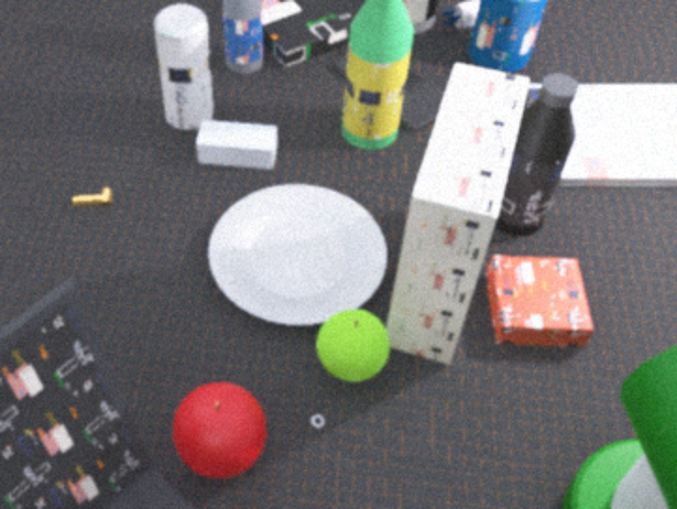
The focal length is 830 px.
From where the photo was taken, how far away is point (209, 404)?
24.71 inches

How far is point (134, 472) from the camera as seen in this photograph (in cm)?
63.4

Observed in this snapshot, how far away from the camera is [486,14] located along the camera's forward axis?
94.1 centimetres

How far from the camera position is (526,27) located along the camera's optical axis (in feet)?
3.08

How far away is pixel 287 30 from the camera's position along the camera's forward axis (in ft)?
3.23

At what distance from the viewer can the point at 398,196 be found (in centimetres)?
86.4

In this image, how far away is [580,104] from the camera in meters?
0.95

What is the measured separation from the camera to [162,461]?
0.67 metres

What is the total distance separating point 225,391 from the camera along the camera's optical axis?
63.9 centimetres

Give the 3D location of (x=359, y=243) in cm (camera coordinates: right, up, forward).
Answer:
(1.8, 1.2, 80.9)

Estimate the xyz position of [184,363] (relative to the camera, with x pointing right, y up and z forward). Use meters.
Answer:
(-0.138, -0.095, 0.724)
